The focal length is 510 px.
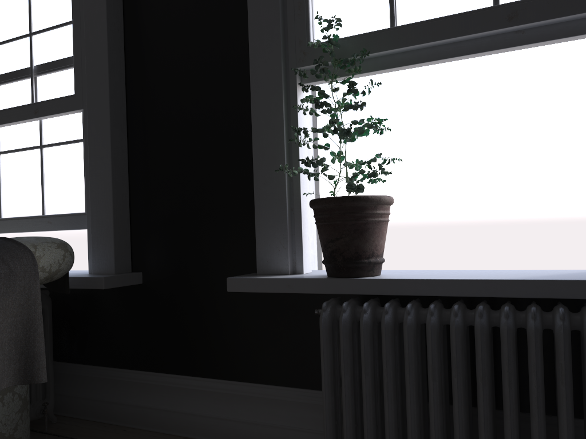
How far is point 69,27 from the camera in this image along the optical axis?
10.2 ft

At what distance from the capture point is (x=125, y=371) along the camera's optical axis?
3044mm

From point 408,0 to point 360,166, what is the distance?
0.76 metres

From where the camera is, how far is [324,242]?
219cm

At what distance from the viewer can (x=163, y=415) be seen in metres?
2.88

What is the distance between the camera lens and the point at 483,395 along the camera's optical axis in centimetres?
181

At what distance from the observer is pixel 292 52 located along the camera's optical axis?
2.44 m

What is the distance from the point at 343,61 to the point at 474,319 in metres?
1.18

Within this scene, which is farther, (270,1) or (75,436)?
(75,436)

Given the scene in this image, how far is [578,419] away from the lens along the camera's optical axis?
202 cm

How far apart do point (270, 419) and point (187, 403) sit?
20.8 inches

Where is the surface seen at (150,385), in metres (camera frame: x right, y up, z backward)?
(-0.83, -0.91, -2.95)

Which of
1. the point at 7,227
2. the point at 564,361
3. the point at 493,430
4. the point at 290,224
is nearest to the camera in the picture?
the point at 564,361

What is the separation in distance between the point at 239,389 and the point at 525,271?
1.53m

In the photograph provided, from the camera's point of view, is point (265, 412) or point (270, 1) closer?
point (270, 1)

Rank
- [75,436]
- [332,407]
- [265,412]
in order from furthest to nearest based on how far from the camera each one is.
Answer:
[75,436] → [265,412] → [332,407]

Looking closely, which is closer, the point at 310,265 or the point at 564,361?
the point at 564,361

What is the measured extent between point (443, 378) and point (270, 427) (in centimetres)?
102

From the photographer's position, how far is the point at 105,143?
292 centimetres

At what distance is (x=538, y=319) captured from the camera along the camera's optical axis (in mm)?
1760

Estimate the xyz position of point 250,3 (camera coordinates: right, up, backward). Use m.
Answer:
(-0.21, 1.11, -2.50)

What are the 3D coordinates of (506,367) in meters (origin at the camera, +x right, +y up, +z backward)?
(0.75, -0.48, -1.78)

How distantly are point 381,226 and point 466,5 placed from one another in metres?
0.99
